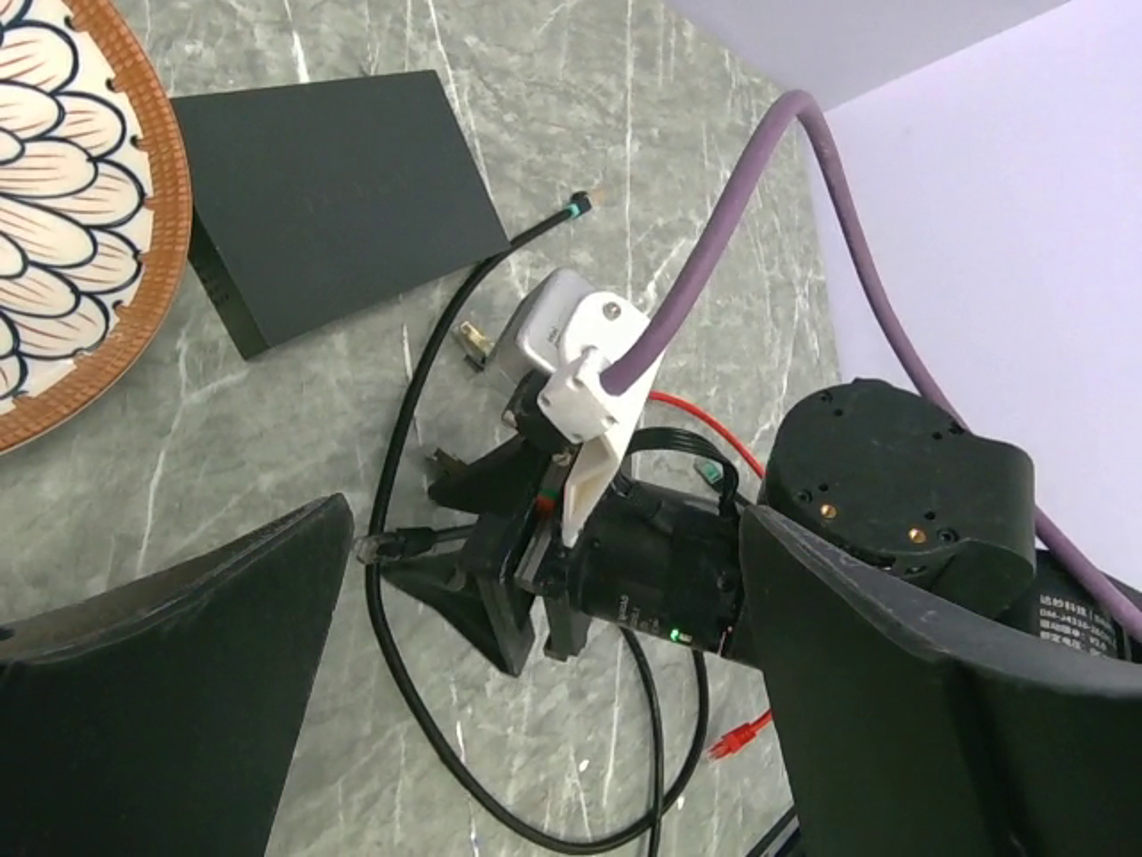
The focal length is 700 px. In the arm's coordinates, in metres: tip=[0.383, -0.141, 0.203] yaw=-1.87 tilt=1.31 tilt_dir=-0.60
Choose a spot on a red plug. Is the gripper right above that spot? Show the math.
Red plug: at (736, 740)
Where the gripper would land: (203, 568)
Offset right in the picture ≈ 0.369 m
Offset up in the picture ≈ -0.091 m
Picture right, in the arm's axes = (cos(yaw), sin(yaw)) = (cos(-1.87), sin(-1.87)) = (-0.295, -0.956)
Picture up, in the arm's axes = (-sin(yaw), cos(yaw)) = (0.956, -0.295)
Move = offset right * picture right + offset up * picture up = 0.369 * (-0.295, -0.956) + (-0.091) * (0.956, -0.295) = (-0.196, -0.326) m
Target = tip + move = (0.383, -0.141) + (-0.196, -0.326) = (0.187, -0.467) m
Distance to move = sqrt((-0.196)^2 + (-0.326)^2) = 0.380 m
Lined up (within 0.02 m)? 0.380 >= 0.02, so no
